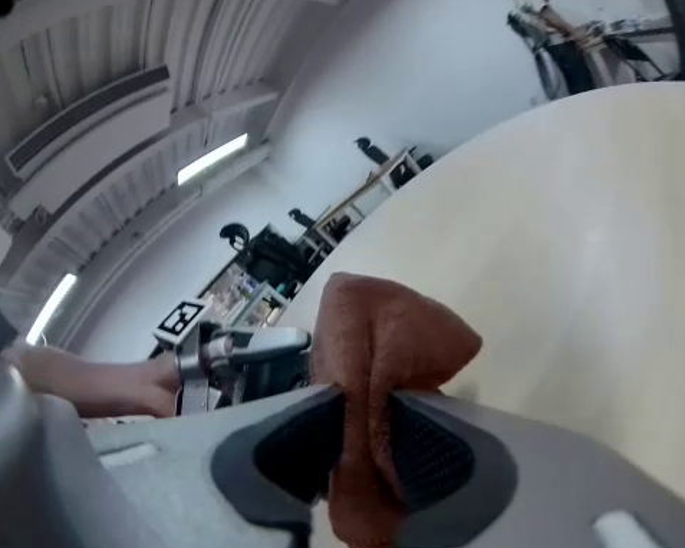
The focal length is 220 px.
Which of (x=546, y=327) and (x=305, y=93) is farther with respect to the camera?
(x=305, y=93)

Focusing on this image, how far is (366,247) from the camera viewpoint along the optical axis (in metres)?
0.50

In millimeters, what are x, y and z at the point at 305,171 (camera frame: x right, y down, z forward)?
(-749, -1996, 4027)

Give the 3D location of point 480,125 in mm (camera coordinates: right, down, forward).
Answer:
(1655, -1873, 2076)

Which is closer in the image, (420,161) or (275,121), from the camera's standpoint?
(420,161)

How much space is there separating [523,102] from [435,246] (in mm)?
3002

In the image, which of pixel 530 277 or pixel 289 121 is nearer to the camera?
pixel 530 277

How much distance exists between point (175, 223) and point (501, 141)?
15.041 ft

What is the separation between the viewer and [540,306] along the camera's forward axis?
12.5 cm

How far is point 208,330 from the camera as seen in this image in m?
0.24

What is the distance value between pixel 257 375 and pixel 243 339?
0.04 meters

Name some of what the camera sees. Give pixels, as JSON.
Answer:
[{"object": "bunched cloth", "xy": [391, 337]}]

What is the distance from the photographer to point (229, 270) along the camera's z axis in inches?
148.56

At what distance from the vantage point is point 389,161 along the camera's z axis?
6.871 ft

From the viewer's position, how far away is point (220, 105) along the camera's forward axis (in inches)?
93.49

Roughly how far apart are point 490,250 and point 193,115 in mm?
3476

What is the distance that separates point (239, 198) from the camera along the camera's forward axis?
414.0 cm

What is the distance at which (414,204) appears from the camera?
1.551ft
